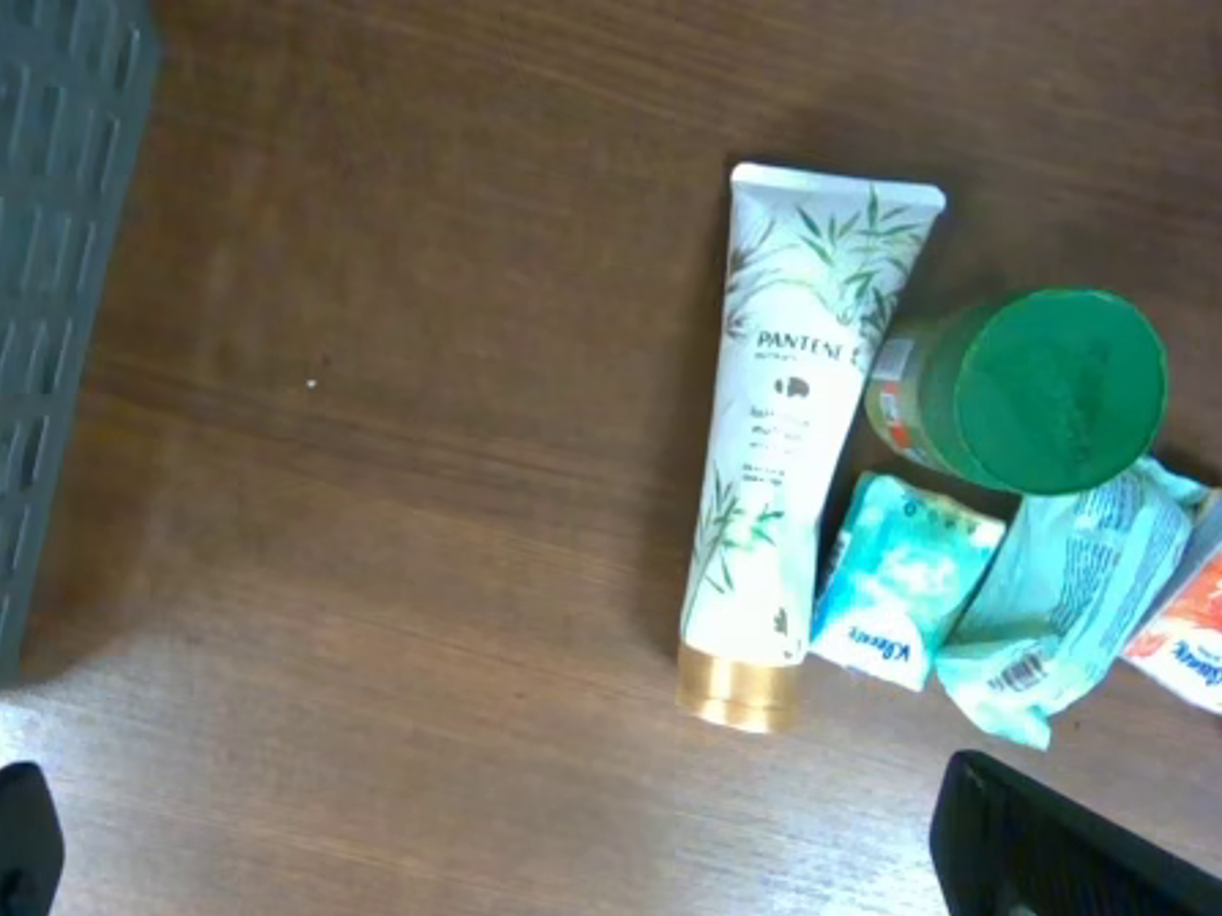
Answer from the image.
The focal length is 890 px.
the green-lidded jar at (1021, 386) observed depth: 27.5cm
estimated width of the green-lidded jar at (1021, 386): 6.0cm
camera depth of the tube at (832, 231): 32.7cm
